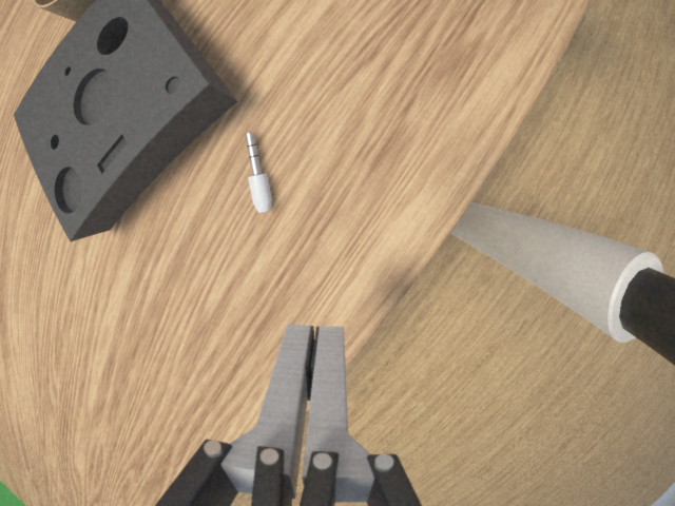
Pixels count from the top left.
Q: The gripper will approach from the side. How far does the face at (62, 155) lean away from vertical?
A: 90°.
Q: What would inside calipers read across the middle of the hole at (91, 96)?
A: 4cm.
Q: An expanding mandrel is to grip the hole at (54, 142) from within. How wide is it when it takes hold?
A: 1cm.
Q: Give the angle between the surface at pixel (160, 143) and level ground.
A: 90°.
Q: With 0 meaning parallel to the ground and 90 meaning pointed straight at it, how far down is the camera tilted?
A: 77°.
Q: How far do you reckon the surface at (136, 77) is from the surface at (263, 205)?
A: 12cm.
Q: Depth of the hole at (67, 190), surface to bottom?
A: 1cm.
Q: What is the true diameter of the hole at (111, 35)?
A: 3cm.
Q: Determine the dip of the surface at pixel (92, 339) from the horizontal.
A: 0°.
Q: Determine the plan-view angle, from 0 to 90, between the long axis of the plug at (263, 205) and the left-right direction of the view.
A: 79°.
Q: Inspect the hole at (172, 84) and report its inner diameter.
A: 1cm.
